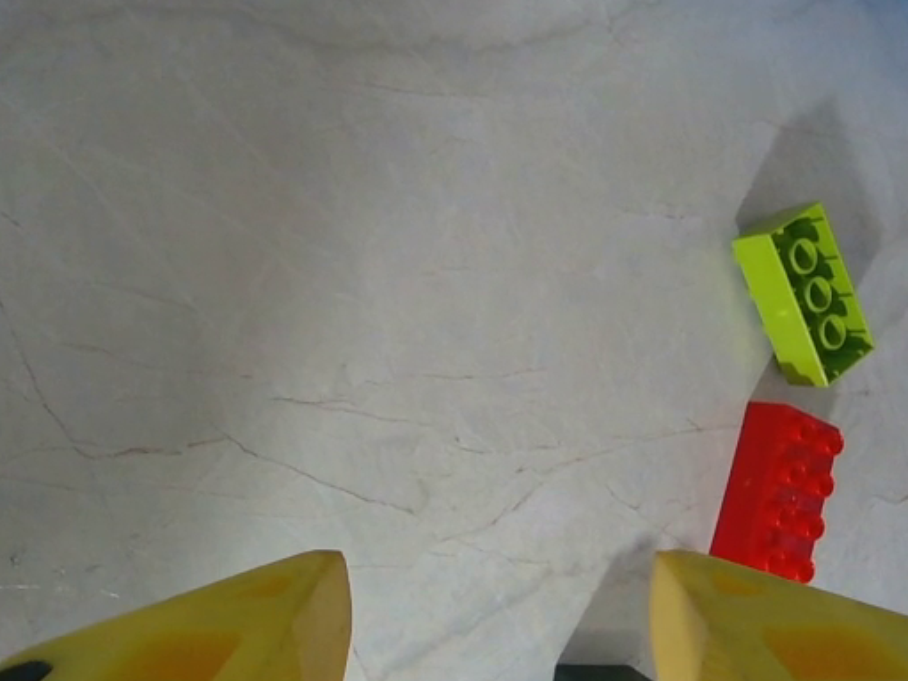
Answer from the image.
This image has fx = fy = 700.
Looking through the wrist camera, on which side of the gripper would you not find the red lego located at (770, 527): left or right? left
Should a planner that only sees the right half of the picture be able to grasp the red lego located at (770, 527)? yes
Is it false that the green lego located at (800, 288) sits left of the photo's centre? yes
